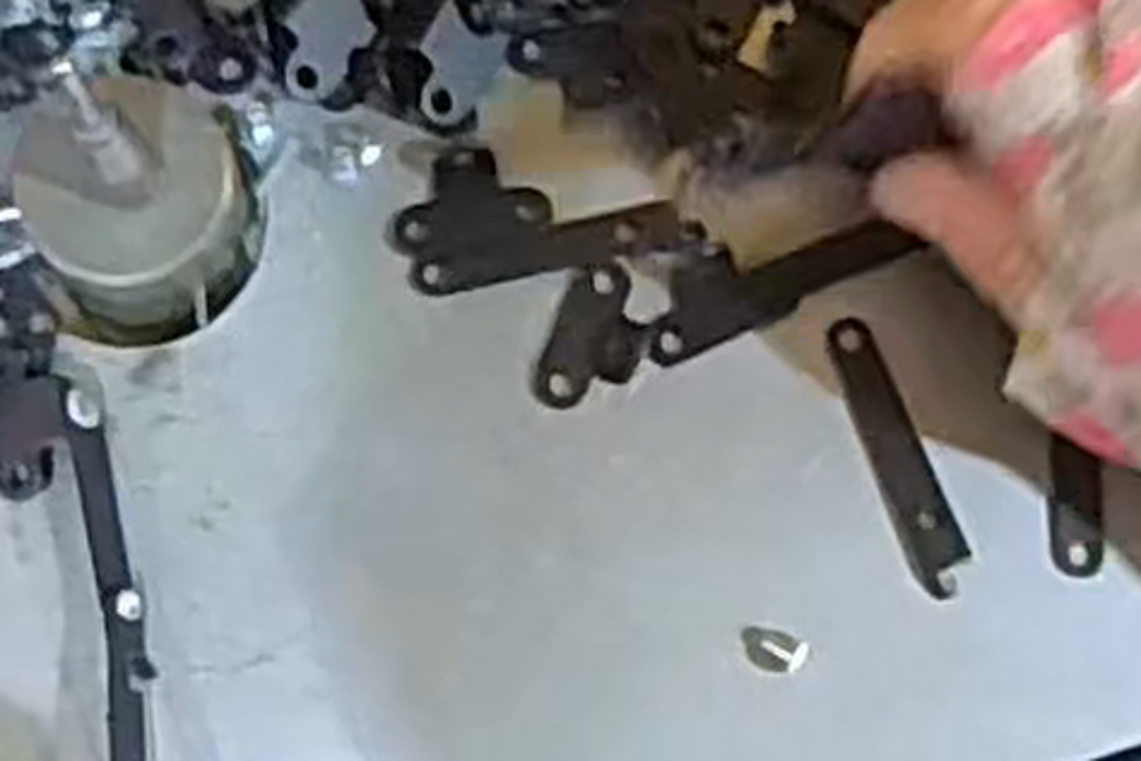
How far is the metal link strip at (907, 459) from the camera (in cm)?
32.4
